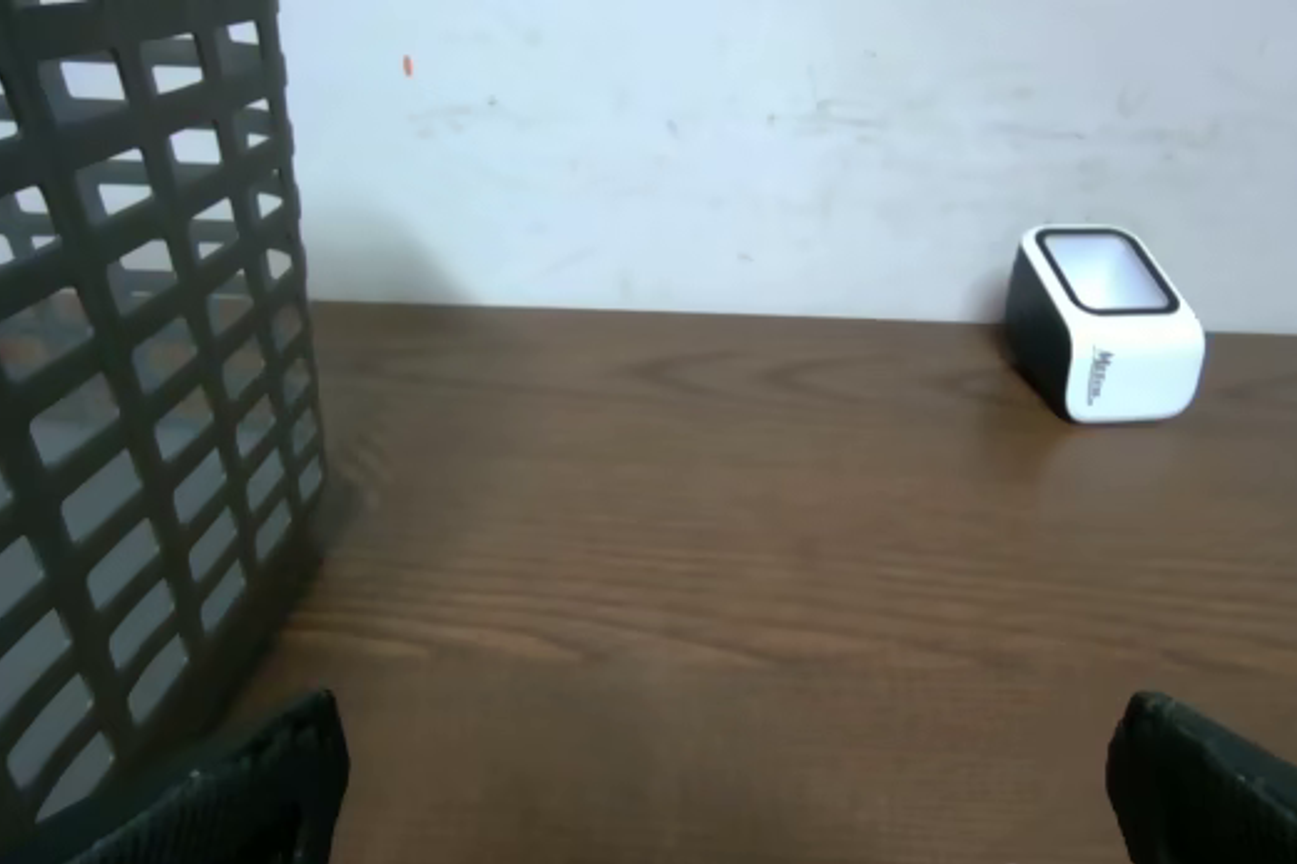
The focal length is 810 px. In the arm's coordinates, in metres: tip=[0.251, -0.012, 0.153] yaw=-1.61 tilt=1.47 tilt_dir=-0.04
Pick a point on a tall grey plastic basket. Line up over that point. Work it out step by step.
Tall grey plastic basket: at (133, 349)
Where the gripper would land: below the picture
Error right in the picture ≈ -0.149 m
Error up in the picture ≈ 0.121 m
Picture right, in the arm's axes = (cos(yaw), sin(yaw)) = (cos(-1.61), sin(-1.61)) = (-0.039, -0.999)
Picture up, in the arm's axes = (-sin(yaw), cos(yaw)) = (0.999, -0.039)
Move = error right × picture right + error up × picture up = -0.149 × (-0.039, -0.999) + 0.121 × (0.999, -0.039) = (0.127, 0.144) m
Goal = tip + move = (0.251, -0.012) + (0.127, 0.144) = (0.378, 0.132) m
Length of the move = √(0.127² + 0.144²) = 0.192 m
Lined up already (within 0.02 m)? 0.192 ≥ 0.02, so no
